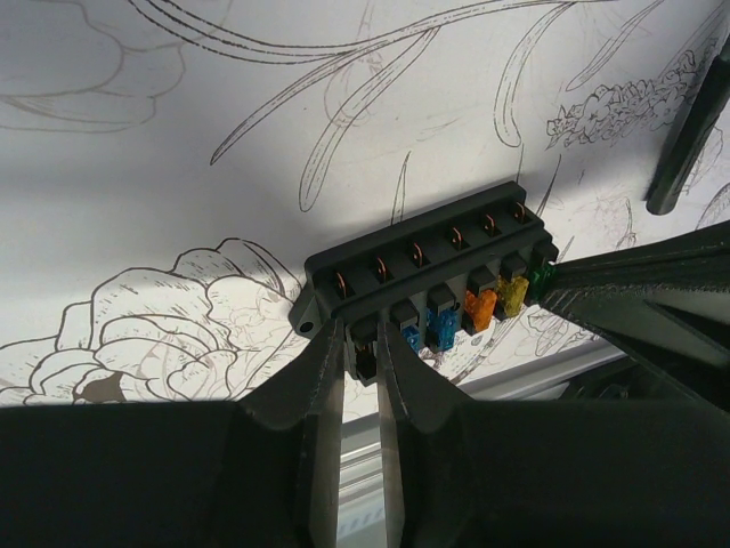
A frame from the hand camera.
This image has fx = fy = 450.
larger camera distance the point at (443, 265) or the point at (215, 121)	The point at (443, 265).
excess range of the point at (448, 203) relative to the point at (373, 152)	31 millimeters.
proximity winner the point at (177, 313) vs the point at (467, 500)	The point at (467, 500).
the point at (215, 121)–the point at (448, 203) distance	94 millimeters.
